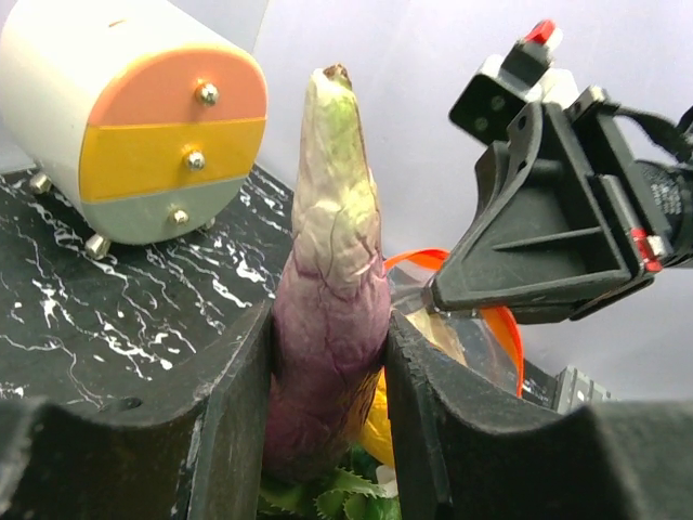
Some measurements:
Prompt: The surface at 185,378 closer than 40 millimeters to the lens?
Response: No

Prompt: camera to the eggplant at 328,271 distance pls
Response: About 107 millimeters

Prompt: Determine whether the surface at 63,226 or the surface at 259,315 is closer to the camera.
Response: The surface at 259,315

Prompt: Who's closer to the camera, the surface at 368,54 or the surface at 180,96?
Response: The surface at 180,96

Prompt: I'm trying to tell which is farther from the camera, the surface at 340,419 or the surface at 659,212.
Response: The surface at 659,212

